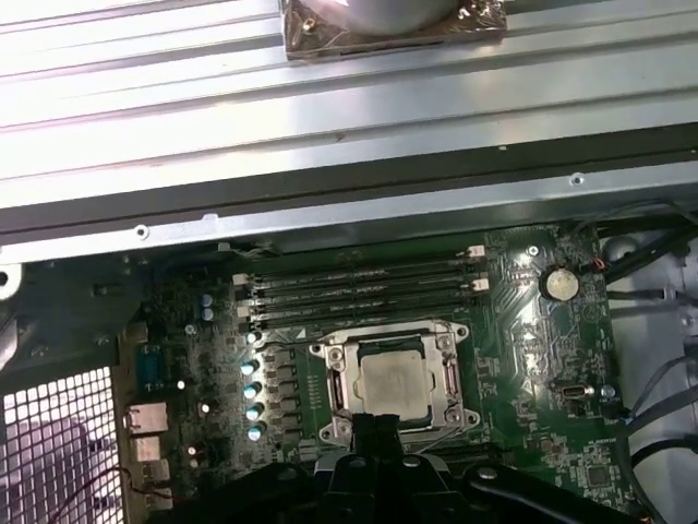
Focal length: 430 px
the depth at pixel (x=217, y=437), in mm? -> 280 mm
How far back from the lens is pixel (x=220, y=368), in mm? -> 283 mm
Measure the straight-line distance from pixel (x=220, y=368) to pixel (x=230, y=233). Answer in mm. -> 171 mm
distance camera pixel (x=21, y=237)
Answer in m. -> 0.139 m
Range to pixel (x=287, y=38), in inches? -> 12.2 in
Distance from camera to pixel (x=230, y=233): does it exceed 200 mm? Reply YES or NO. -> NO
